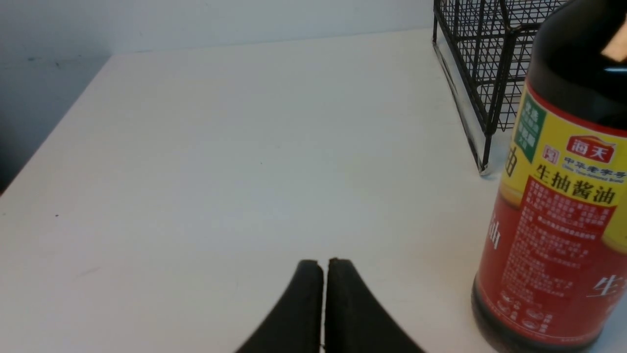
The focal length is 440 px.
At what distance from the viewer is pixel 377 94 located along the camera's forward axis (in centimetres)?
47.0

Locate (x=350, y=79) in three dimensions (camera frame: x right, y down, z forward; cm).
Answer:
(3.9, -11.5, 49.8)

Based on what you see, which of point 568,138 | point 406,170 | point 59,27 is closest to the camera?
point 568,138

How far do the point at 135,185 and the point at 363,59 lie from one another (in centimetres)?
29.9

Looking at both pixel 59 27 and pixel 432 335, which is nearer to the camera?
pixel 432 335

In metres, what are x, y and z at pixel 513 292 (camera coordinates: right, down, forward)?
(0.097, 0.054, 0.218)

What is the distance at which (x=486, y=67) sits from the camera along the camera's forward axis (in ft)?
1.478

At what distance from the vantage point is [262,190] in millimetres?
367

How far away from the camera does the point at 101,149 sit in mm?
428

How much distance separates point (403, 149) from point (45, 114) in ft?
1.825

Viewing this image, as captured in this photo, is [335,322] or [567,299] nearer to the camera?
[335,322]

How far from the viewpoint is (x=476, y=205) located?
0.335m

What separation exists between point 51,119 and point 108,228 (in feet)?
1.381

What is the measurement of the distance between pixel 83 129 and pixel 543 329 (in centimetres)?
44.4

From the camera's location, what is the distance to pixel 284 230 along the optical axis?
331mm

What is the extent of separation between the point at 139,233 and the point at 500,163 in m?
0.294

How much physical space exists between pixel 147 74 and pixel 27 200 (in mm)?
226

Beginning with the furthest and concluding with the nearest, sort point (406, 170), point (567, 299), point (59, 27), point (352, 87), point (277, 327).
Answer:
point (59, 27) → point (352, 87) → point (406, 170) → point (567, 299) → point (277, 327)

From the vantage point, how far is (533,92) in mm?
168

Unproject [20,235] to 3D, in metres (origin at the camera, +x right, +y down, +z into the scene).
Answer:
(-0.229, 0.041, 0.346)

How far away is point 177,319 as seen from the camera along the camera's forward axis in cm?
28.0

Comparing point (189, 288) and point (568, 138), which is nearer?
point (568, 138)

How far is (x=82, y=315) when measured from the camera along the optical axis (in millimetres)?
287
